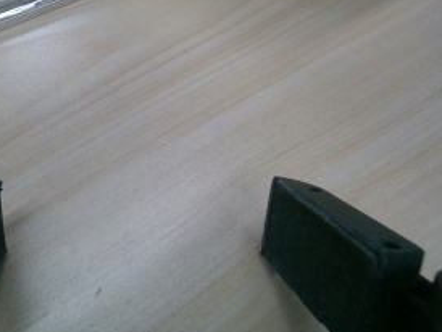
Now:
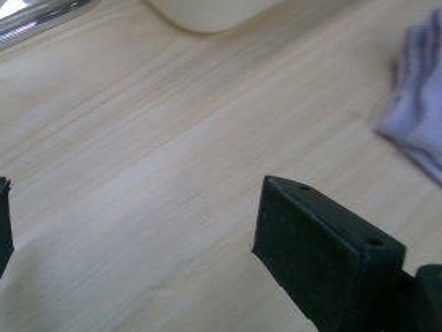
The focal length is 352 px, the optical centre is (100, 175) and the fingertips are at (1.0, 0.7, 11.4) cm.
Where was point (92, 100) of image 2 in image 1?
[172, 50]
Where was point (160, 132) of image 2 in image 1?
[249, 83]
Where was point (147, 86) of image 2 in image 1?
[231, 37]
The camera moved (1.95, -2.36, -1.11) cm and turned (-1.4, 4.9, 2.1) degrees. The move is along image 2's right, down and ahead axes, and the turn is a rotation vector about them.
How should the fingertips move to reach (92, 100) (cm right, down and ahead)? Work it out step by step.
Match in image 1: (172, 50)
Lens distortion: small
Without the rotation = (172, 50) rotated by (1.4, -4.9, -2.1) degrees = (137, 40)
Disparity in y = 40 − 100 = -60 px
Pixels from centre = 40 − 175 = -135 px
Depth = (focal length × move down − pixels from centre × move ahead) ÷ disparity = (352 × (-2.36) − (-135) × (-1.11)) ÷ (-60) = (-830.72 − 149.85) ÷ (-60) = -980.57 ÷ (-60) = 16.3 cm
Right of the camera = (x − centre x) × depth ÷ focal length = (92 − 100) × 16.3 ÷ 352 = -0.4 cm
Down from the camera = (y − centre y) × depth ÷ focal length = (100 − 175) × 16.3 ÷ 352 = -3.5 cm
From the fingertips = (right, down, depth) − fingertips = (-0.4, -3.5, 16.3) − (1.0, 0.7, 11.4) = (-1.4, -4.2, 4.9) cm
Between the fingers? no
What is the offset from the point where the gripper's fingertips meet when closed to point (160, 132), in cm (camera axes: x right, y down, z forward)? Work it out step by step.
Match in image 1: (249, 83)
Lens distortion: small
Without the rotation = (249, 83) rotated by (1.4, -4.9, -2.1) degrees = (212, 72)
Disparity in y = 72 − 132 = -60 px
Pixels from centre = 72 − 175 = -103 px
Depth = (focal length × move down − pixels from centre × move ahead) ÷ disparity = (352 × (-2.36) − (-103) × (-1.11)) ÷ (-60) = (-830.72 − 114.33) ÷ (-60) = -945.05 ÷ (-60) = 15.8 cm
Right of the camera = (x − centre x) × depth ÷ focal length = (160 − 100) × 15.8 ÷ 352 = 2.7 cm
Down from the camera = (y − centre y) × depth ÷ focal length = (132 − 175) × 15.8 ÷ 352 = -1.9 cm
From the fingertips = (right, down, depth) − fingertips = (2.7, -1.9, 15.8) − (1.0, 0.7, 11.4) = (1.7, -2.6, 4.4) cm
Between the fingers? no
